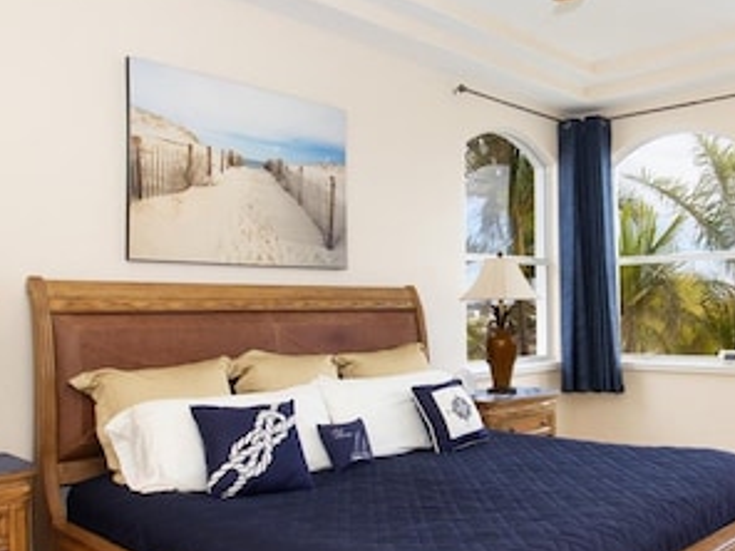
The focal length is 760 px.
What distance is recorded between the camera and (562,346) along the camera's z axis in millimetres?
5626

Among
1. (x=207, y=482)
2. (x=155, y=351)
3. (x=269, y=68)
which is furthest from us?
(x=269, y=68)

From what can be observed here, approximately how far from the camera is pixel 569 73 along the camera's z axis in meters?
5.20

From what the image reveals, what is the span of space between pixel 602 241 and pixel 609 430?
1.46m

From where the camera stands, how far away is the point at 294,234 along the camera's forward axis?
13.3 feet

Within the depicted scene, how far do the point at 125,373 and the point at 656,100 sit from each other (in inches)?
163

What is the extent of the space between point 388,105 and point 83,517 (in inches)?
109

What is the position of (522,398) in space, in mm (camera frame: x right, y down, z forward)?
(931, 728, 4367)

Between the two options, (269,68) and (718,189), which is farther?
(718,189)

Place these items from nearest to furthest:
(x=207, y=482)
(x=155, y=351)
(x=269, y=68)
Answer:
(x=207, y=482) < (x=155, y=351) < (x=269, y=68)

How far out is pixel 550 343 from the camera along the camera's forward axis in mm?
5754

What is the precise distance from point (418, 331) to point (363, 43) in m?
1.67

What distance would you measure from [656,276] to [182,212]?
3.57 metres

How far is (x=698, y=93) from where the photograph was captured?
512 cm

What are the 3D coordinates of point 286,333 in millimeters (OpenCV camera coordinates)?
(-371, 294, 3859)

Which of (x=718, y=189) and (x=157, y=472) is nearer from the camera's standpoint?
(x=157, y=472)

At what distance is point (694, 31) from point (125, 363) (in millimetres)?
3763

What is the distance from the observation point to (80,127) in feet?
11.3

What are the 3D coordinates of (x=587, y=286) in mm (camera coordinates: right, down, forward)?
(1652, 81, 5464)

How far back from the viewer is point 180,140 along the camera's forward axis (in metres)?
3.68

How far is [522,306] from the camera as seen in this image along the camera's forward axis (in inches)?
221

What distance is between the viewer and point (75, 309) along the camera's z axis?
329 cm

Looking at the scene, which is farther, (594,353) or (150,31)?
(594,353)
